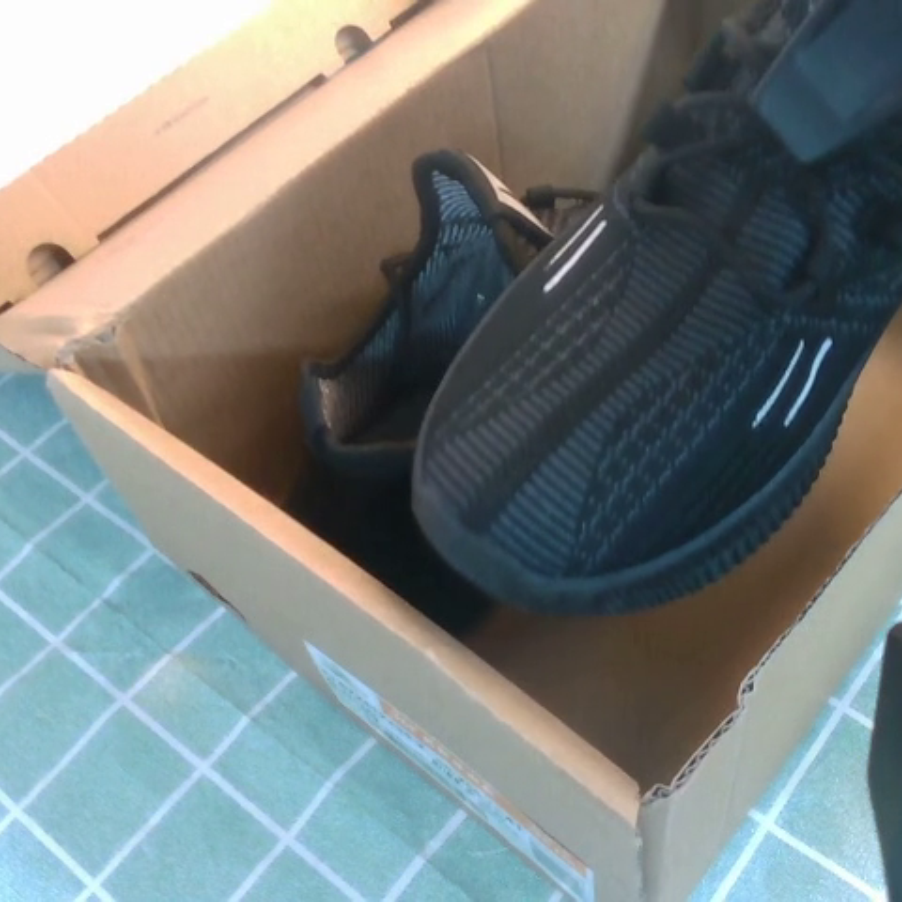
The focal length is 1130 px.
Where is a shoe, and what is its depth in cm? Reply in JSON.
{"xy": [636, 418], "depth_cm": 22.3}
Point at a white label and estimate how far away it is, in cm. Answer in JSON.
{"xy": [485, 803], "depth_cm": 31.2}
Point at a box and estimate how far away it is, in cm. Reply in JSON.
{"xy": [196, 280], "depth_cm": 35.0}
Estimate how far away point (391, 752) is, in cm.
37.5
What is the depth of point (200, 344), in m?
0.36
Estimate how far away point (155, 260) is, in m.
0.35
